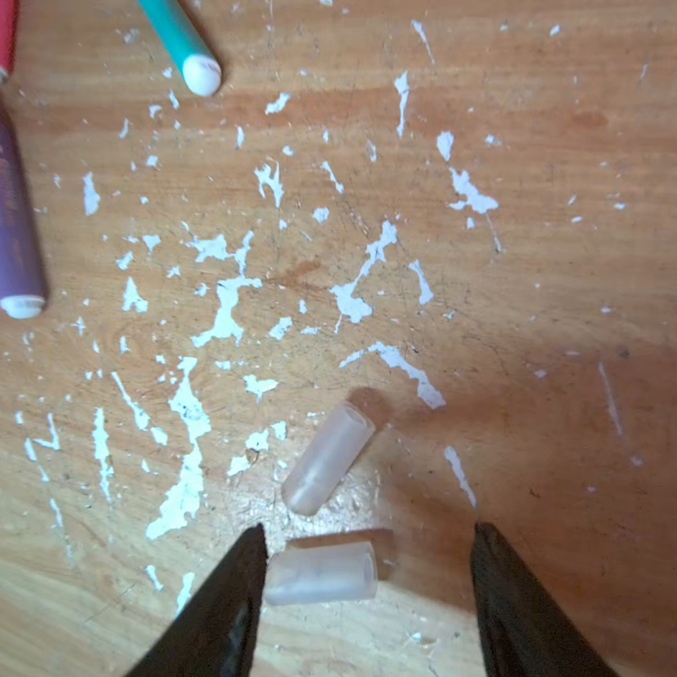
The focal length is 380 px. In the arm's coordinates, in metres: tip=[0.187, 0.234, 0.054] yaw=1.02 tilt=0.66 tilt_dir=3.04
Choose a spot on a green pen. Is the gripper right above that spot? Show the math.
Green pen: pixel (192, 57)
Going straight down, the gripper lands at: (400, 498)
Gap right in the image ≈ -0.078 m
Gap up in the image ≈ 0.158 m
Image right, in the arm's axes = (cos(yaw), sin(yaw)) = (cos(1.02), sin(1.02)) = (0.523, 0.852)
Image up, in the arm's axes = (-sin(yaw), cos(yaw)) = (-0.852, 0.523)
Move = gap right · image right + gap up · image up = -0.078 · (0.523, 0.852) + 0.158 · (-0.852, 0.523) = (-0.175, 0.016) m
Target = tip + move = (0.187, 0.234) + (-0.175, 0.016) = (0.012, 0.250) m
Length of the move = √((-0.175)² + 0.016²) = 0.176 m
Lined up (within 0.02 m)? 0.176 ≥ 0.02, so no
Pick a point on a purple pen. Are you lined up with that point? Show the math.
Purple pen: pixel (4, 198)
Going straight down, the gripper lands at: (400, 498)
Gap right in the image ≈ -0.189 m
Gap up in the image ≈ 0.119 m
Image right, in the arm's axes = (cos(yaw), sin(yaw)) = (cos(1.02), sin(1.02)) = (0.523, 0.852)
Image up, in the arm's axes = (-sin(yaw), cos(yaw)) = (-0.852, 0.523)
Move = gap right · image right + gap up · image up = -0.189 · (0.523, 0.852) + 0.119 · (-0.852, 0.523) = (-0.200, -0.099) m
Target = tip + move = (0.187, 0.234) + (-0.200, -0.099) = (-0.013, 0.135) m
Length of the move = √((-0.200)² + (-0.099)²) = 0.223 m
Lined up (within 0.02 m)? 0.223 ≥ 0.02, so no
